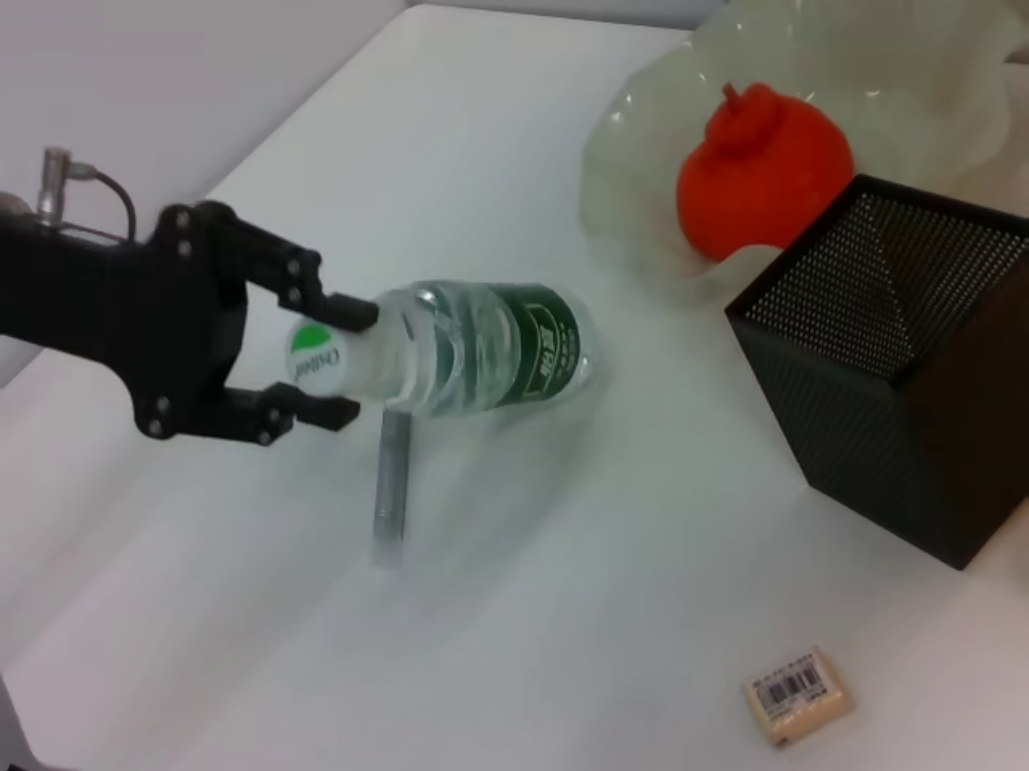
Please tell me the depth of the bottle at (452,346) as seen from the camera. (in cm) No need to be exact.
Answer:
38 cm
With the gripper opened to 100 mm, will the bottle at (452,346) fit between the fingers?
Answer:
Yep
